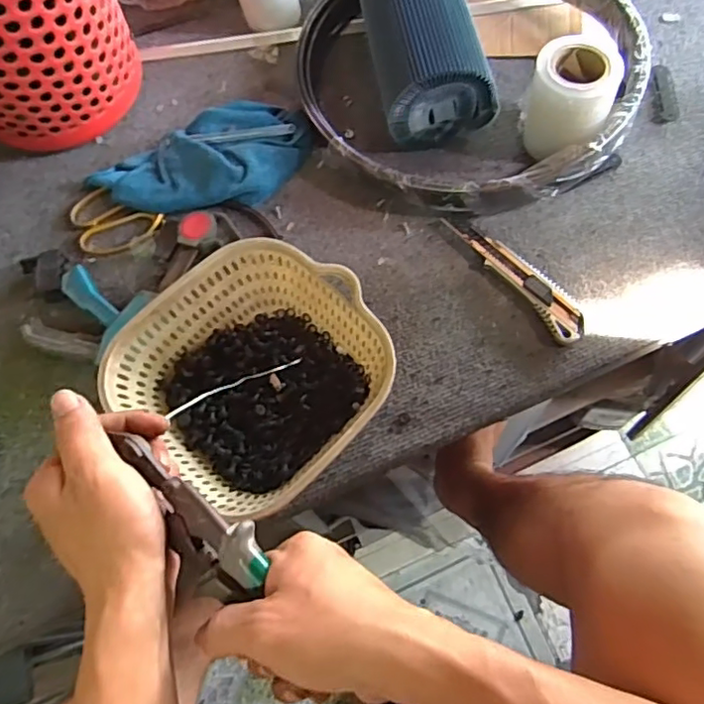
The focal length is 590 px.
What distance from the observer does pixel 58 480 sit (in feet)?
1.201

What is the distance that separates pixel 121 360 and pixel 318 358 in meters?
0.160

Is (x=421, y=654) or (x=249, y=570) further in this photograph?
(x=249, y=570)

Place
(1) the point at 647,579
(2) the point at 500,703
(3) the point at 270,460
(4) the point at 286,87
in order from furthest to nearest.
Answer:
(4) the point at 286,87
(3) the point at 270,460
(1) the point at 647,579
(2) the point at 500,703

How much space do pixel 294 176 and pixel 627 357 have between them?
1.274 ft

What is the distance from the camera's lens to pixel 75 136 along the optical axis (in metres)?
0.677

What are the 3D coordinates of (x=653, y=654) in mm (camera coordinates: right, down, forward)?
(166, 163, 321)

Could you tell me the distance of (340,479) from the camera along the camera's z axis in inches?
20.43

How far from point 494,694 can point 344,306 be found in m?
0.302

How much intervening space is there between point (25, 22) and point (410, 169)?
375mm

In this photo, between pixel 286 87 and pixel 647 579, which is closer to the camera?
pixel 647 579

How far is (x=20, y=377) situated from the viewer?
595mm

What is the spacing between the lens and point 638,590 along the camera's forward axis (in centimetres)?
33.1

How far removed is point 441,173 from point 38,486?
0.466 metres

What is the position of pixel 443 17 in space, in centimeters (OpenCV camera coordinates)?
(9.5, -33.8, 56.4)

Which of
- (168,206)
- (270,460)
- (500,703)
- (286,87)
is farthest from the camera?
(286,87)

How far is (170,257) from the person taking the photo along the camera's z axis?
24.40 inches

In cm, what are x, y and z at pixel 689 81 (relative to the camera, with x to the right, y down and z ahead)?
(39.9, -32.0, 63.5)

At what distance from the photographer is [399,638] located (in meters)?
0.314

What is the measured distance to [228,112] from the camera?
0.632 metres

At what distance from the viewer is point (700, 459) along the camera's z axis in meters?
1.560

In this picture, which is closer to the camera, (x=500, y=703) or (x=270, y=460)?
(x=500, y=703)

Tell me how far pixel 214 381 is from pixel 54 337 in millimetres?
166
